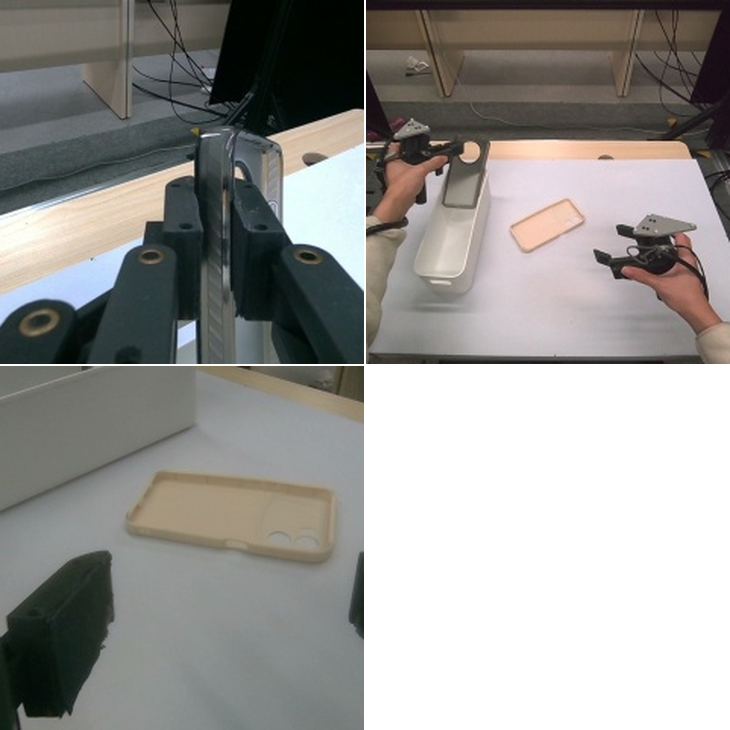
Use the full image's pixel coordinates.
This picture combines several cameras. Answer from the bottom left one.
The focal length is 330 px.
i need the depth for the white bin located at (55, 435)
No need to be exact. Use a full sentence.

The white bin located at (55, 435) lies at roughly 30 cm from the camera.

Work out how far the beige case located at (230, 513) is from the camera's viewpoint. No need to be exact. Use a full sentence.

The beige case located at (230, 513) appears at a camera distance of 28 cm.

